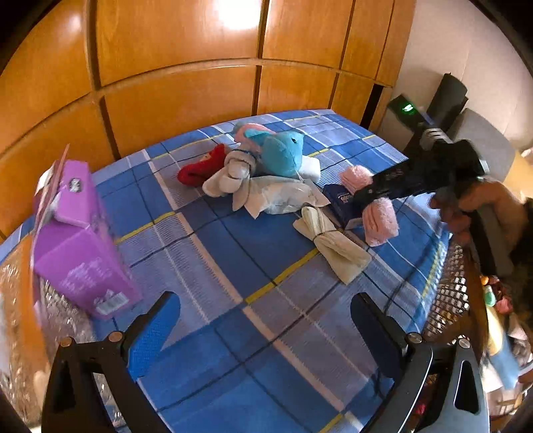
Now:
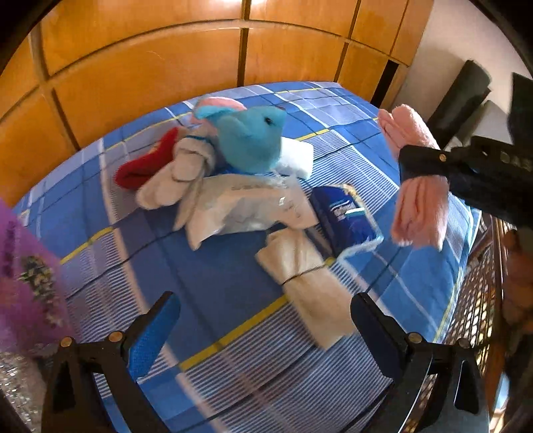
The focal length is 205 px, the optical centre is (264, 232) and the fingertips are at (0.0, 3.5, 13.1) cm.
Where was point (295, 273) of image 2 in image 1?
[320, 232]
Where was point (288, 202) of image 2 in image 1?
[309, 191]
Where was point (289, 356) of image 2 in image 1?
[323, 289]
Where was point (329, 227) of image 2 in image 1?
[338, 208]
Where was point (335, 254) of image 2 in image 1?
[344, 224]
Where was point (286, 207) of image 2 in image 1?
[309, 194]
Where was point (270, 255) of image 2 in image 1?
[303, 222]
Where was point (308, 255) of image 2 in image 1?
[327, 222]
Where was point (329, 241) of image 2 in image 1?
[339, 218]
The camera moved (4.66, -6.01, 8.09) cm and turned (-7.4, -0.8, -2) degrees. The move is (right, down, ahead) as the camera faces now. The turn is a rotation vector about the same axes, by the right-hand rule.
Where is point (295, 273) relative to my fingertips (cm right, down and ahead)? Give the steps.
Same point in image 1: (320, 232)
Lens distortion: small
Without the rotation = (320, 232) rotated by (7.4, 0.8, 2) degrees = (324, 207)
Parallax in y = 207 - 273 = -66 px
Pixels from centre = 207 - 232 = -25 px
Depth = (focal length · move down - pixels from centre · move ahead) / parallax = (205 · (-6.01) - (-25) · 8.09) / (-66) = (-1232.05 - (-202.25)) / (-66) = -1029.8 / (-66) = 15.6 cm
Right of the camera = (x - centre x) · depth / focal length = (295 - 264) · 15.6 / 205 = 2.4 cm
Down from the camera = (y - centre y) · depth / focal length = (273 - 232) · 15.6 / 205 = 3.1 cm
Offset = (right, down, depth) - fingertips = (2.4, 3.1, 15.6) - (0.0, 3.5, 13.1) = (2.4, -0.4, 2.5) cm
Is that point where the fingertips would close? no
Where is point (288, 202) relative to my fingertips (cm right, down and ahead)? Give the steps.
Same point in image 1: (309, 191)
Lens distortion: small
Without the rotation = (309, 191) rotated by (7.4, 0.8, 2) degrees = (316, 164)
Parallax in y = 164 - 202 = -38 px
Pixels from centre = 164 - 232 = -68 px
Depth = (focal length · move down - pixels from centre · move ahead) / parallax = (205 · (-6.01) - (-68) · 8.09) / (-38) = (-1232.05 - (-550.12)) / (-38) = -681.93 / (-38) = 17.9 cm
Right of the camera = (x - centre x) · depth / focal length = (288 - 264) · 17.9 / 205 = 2.1 cm
Down from the camera = (y - centre y) · depth / focal length = (202 - 232) · 17.9 / 205 = -2.6 cm
Offset = (right, down, depth) - fingertips = (2.1, -2.6, 17.9) - (0.0, 3.5, 13.1) = (2.1, -6.1, 4.8) cm
Is that point where the fingertips would close? no
